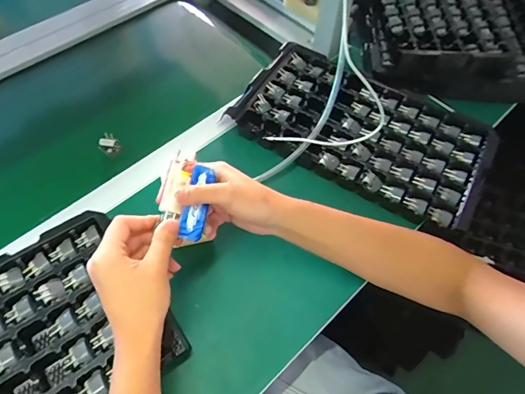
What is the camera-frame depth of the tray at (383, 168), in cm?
56.0
